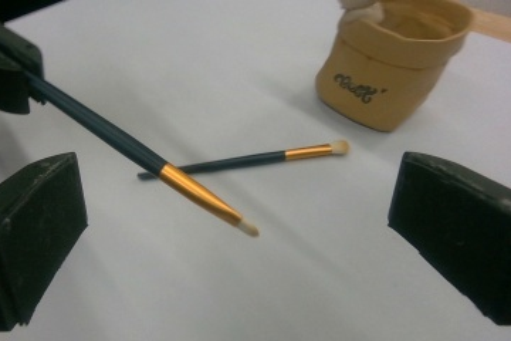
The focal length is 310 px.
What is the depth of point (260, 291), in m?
0.174
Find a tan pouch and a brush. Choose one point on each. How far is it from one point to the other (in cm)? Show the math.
Tan pouch: at (379, 74), depth ≈ 20.5 cm
Brush: at (338, 147), depth ≈ 22.5 cm
Difference across the image ≈ 5.1 cm
Depth difference = 22.5 − 20.5 = 2.0 cm
Distance = √(difference across the image² + depth difference²) = √(5.1² + 2.0²) = 5.5 cm
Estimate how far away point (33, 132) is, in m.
0.271
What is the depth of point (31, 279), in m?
0.061
